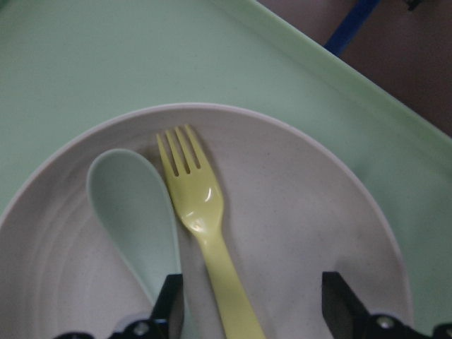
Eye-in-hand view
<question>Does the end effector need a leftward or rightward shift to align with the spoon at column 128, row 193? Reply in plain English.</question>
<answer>Looks like left.</answer>
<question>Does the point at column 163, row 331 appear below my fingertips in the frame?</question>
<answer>Yes.</answer>
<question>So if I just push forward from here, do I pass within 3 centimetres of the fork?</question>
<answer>no</answer>
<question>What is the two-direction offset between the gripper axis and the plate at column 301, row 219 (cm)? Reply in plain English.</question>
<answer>The in-plane displacement from the gripper axis to the plate at column 301, row 219 amounts to 2.9 centimetres to the right and 2.9 centimetres up.</answer>
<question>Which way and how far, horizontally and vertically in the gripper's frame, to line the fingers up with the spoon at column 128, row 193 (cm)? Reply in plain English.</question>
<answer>The alignment correction needed for the spoon at column 128, row 193 in the gripper's frame is 6.5 centimetres to the left and 4.3 centimetres up.</answer>
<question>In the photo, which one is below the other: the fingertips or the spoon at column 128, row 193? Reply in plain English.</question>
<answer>The fingertips appear below the spoon at column 128, row 193 in the photo.</answer>
